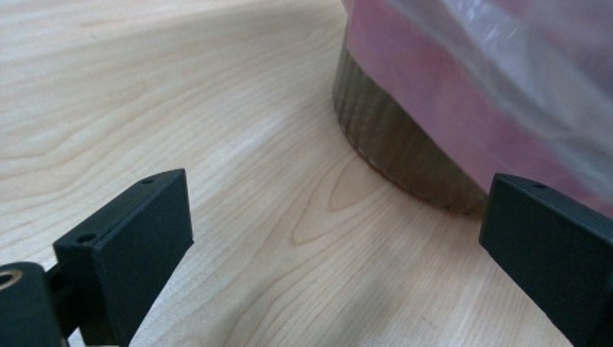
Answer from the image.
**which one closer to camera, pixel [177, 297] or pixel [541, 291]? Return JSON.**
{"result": "pixel [541, 291]"}

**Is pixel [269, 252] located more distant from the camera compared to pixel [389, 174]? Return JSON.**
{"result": false}

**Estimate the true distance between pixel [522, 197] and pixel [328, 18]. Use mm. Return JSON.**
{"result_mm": 288}

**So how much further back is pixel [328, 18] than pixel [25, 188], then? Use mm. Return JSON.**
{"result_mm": 175}

